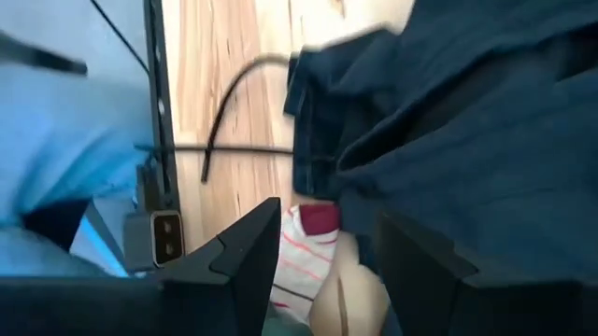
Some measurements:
Query: quick check: the striped sock seen at <297, 266> left or right of the tool tip
Result: Going by the photo, left.
Query: Need depth of the striped sock seen at <297, 266> from the camera. A rough figure will do.
Result: 28 centimeters or so.
